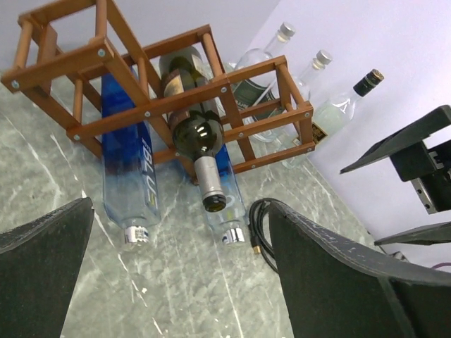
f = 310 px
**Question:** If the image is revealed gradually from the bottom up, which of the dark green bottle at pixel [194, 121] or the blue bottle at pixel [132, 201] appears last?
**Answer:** the dark green bottle

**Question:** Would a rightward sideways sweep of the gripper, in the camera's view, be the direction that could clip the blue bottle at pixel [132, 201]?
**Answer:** no

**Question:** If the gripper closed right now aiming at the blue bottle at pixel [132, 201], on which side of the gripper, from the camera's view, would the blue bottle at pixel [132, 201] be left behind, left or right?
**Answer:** left

